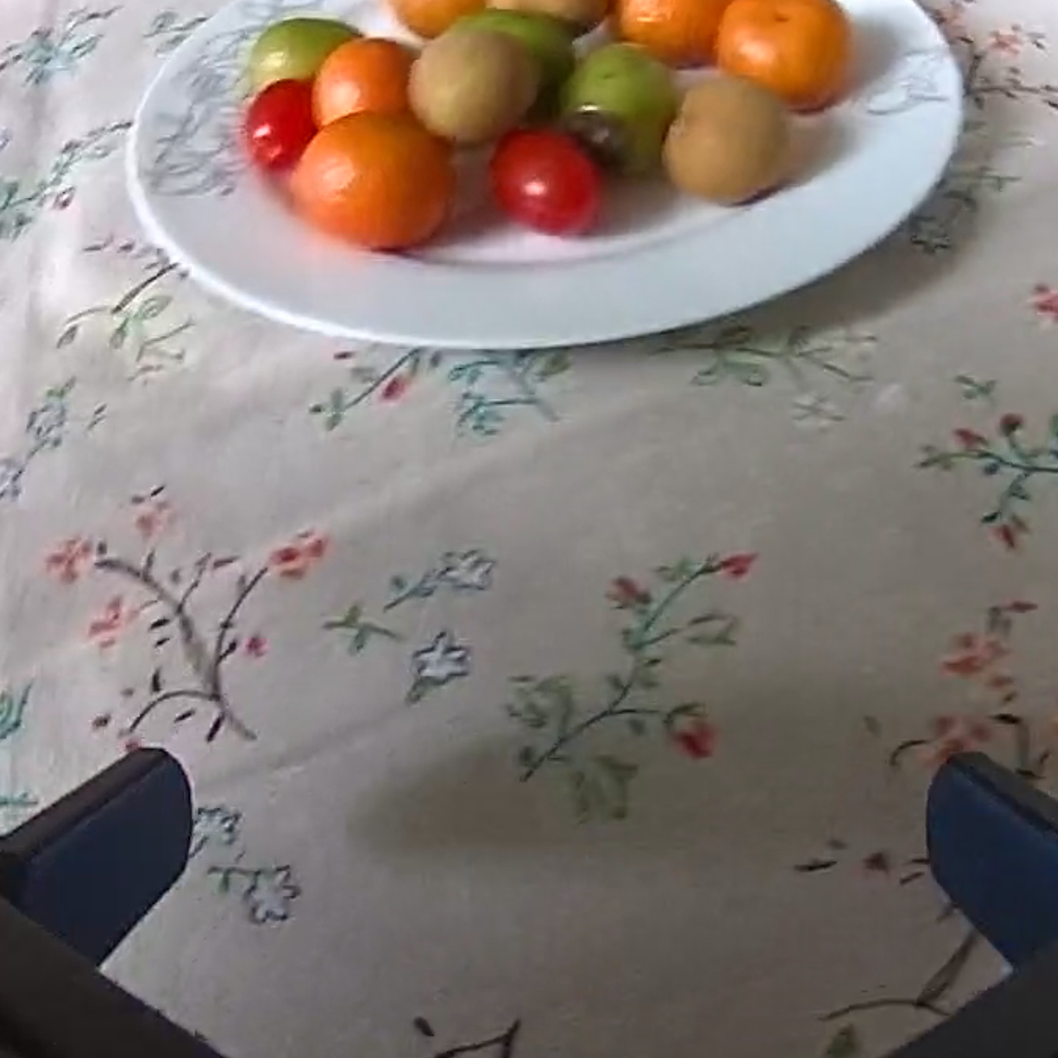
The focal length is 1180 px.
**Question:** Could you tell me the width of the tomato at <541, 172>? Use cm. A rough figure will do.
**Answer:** 2 cm

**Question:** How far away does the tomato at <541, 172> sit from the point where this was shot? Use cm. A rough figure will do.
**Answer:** 24 cm

